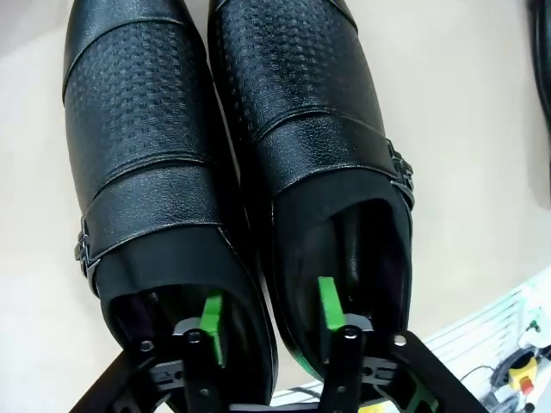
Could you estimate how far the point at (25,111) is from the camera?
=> Maybe 14.9 cm.
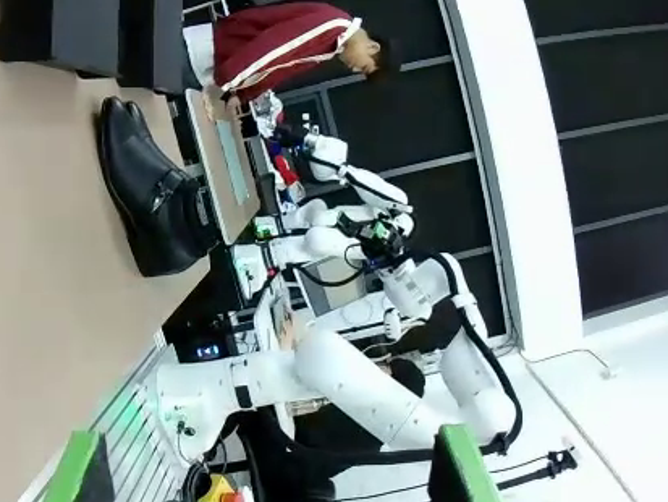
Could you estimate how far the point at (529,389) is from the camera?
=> Maybe 394.2 cm.
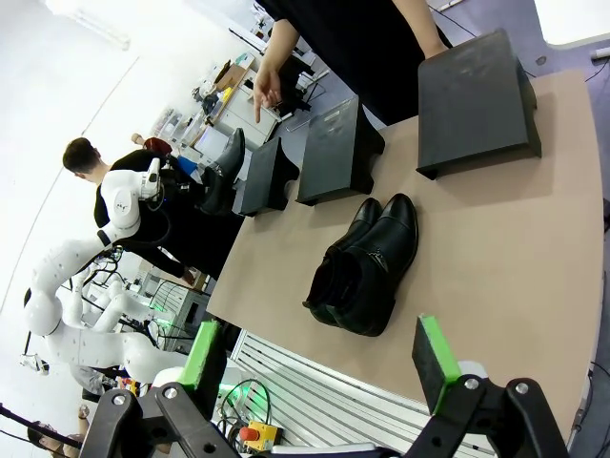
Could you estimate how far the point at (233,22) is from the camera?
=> Maybe 391.0 cm.
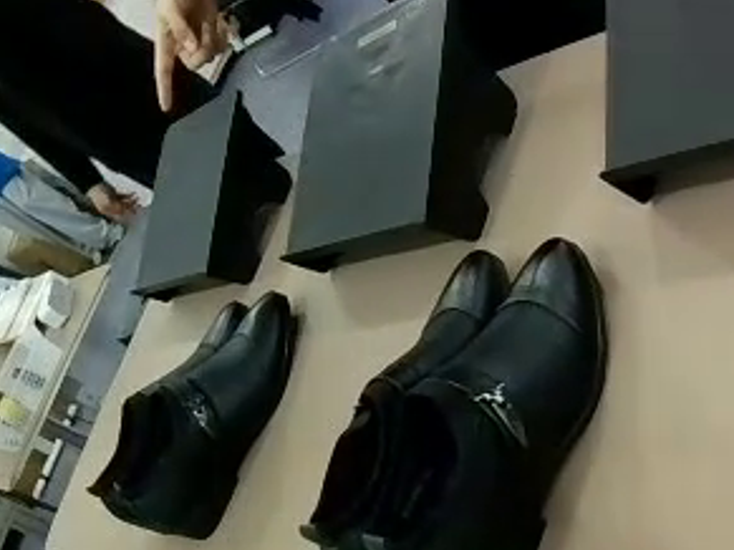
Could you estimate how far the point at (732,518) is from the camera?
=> Maybe 46.7 cm.
